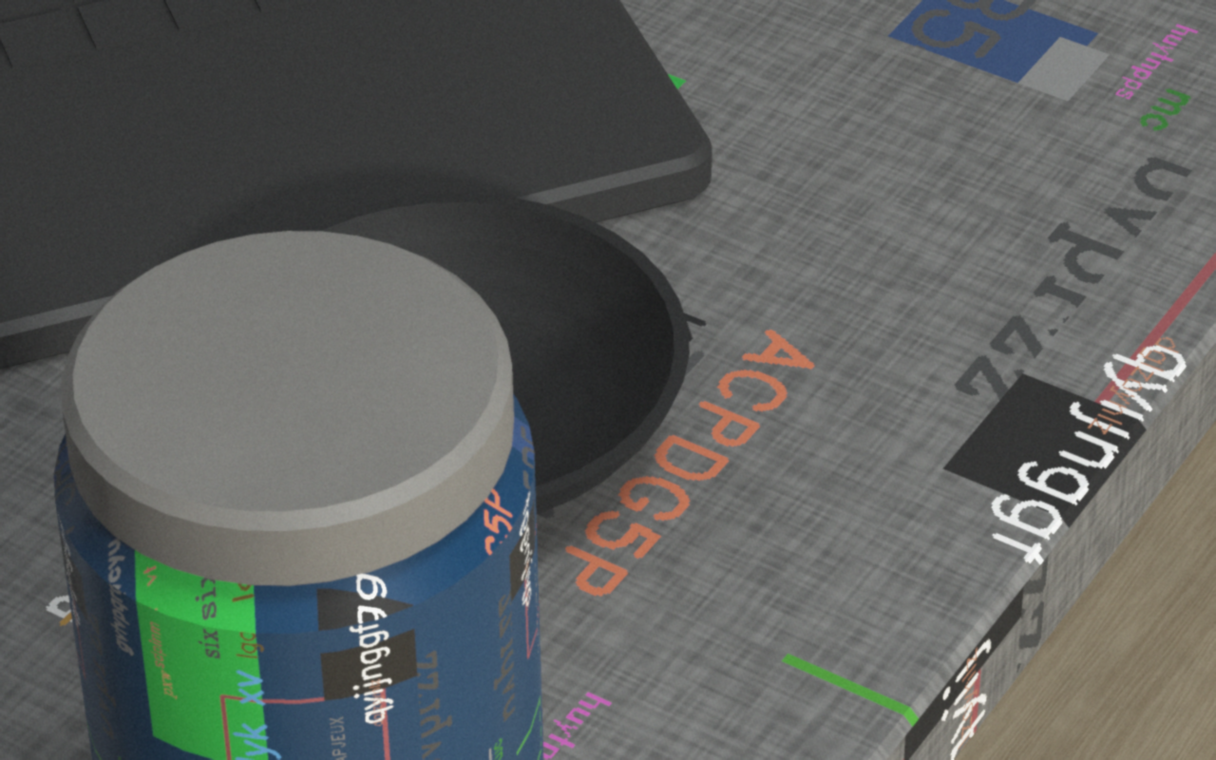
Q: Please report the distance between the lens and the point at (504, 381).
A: Depth: 58.3cm.
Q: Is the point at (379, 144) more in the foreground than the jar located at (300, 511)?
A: no
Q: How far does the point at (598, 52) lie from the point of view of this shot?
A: Depth: 85.6cm.
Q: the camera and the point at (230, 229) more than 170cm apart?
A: no
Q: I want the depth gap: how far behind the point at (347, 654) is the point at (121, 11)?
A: Looks like 29.3cm.
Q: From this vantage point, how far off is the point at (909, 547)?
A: The camera is 75.5cm from the point at (909, 547).
